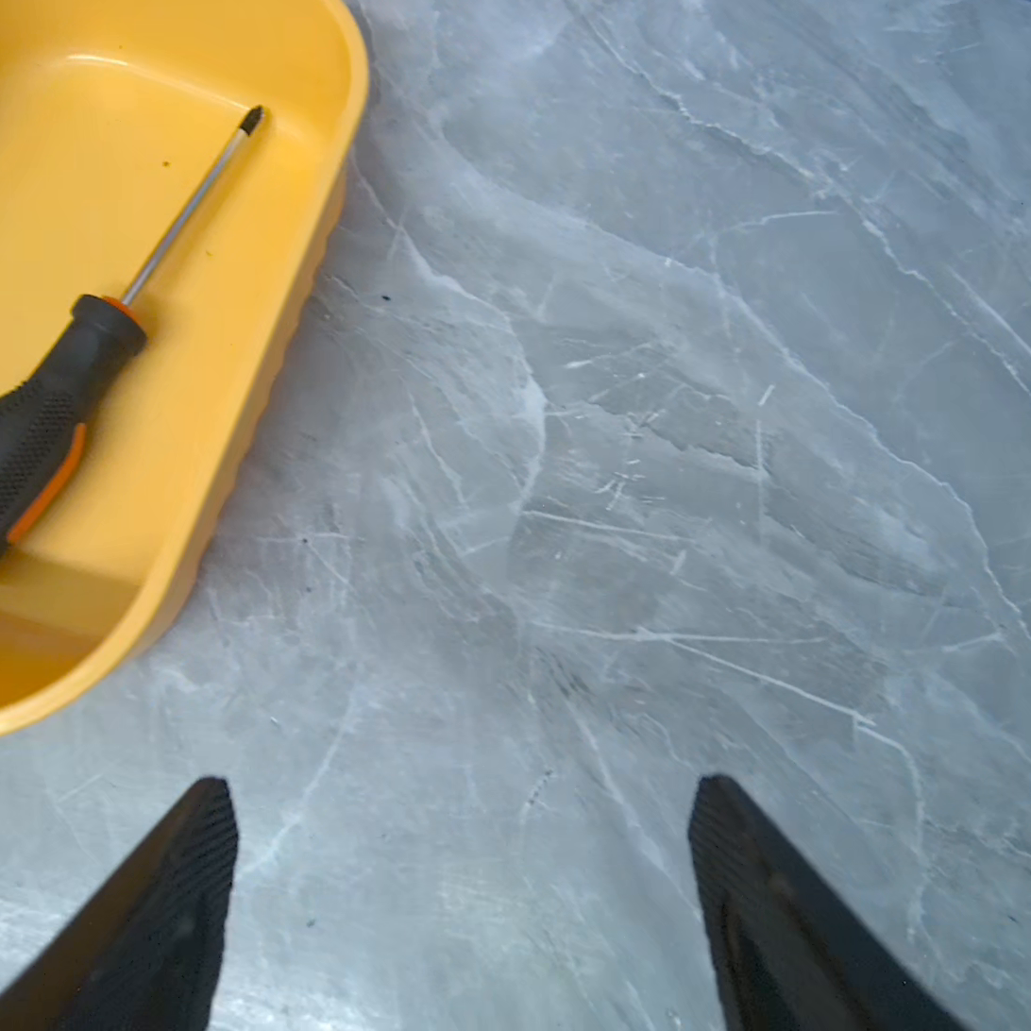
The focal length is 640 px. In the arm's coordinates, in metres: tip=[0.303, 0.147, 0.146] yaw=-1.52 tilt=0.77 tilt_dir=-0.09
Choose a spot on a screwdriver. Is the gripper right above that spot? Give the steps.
Screwdriver: pixel (8, 466)
Spot straight below the gripper: (422, 724)
Gap right in the picture ≈ -0.131 m
Gap up in the picture ≈ 0.075 m
Picture right, in the arm's axes = (cos(yaw), sin(yaw)) = (cos(-1.52), sin(-1.52)) = (0.051, -0.999)
Picture up, in the arm's axes = (-sin(yaw), cos(yaw)) = (0.999, 0.051)
Move = gap right * picture right + gap up * picture up = -0.131 * (0.051, -0.999) + 0.075 * (0.999, 0.051) = (0.068, 0.135) m
Target = tip + move = (0.303, 0.147) + (0.068, 0.135) = (0.371, 0.282) m
Length of the move = sqrt(0.068^2 + 0.135^2) = 0.151 m
Lined up (within 0.02 m)? 0.151 >= 0.02, so no
